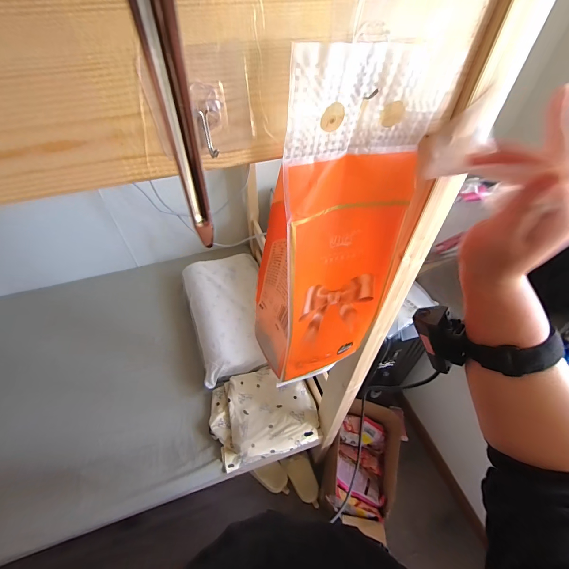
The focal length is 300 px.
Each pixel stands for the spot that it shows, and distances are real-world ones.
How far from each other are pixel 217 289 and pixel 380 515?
0.89 meters

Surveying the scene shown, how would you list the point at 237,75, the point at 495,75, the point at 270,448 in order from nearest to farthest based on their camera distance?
the point at 237,75 → the point at 495,75 → the point at 270,448

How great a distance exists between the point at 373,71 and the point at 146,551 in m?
1.45

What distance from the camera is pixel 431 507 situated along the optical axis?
1.06 metres

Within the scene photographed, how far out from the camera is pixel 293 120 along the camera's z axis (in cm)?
17.9

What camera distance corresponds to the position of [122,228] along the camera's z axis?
3.907 feet

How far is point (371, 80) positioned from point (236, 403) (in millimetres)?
882

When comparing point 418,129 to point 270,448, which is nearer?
point 418,129

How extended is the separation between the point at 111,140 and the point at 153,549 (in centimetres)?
137.5

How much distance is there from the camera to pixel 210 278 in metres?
1.14

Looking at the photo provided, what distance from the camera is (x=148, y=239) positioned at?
4.195 feet

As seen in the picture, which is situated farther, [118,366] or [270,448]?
[118,366]

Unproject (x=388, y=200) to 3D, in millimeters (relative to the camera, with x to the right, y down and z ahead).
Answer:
(87, -70, 250)

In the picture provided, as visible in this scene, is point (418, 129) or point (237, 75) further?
point (418, 129)

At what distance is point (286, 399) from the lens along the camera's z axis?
0.90 m

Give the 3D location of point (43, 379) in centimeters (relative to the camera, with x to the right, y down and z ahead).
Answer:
(-96.4, 37.9, 120.0)

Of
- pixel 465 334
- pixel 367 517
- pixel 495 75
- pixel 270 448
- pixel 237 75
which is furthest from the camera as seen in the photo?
pixel 367 517

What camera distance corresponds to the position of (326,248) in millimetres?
264

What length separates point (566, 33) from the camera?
1.07 meters

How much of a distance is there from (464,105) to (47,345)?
152.9 cm

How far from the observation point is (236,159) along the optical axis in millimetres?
201

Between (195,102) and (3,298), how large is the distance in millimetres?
1431

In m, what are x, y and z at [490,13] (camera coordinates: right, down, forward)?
(0.129, -0.170, 0.189)
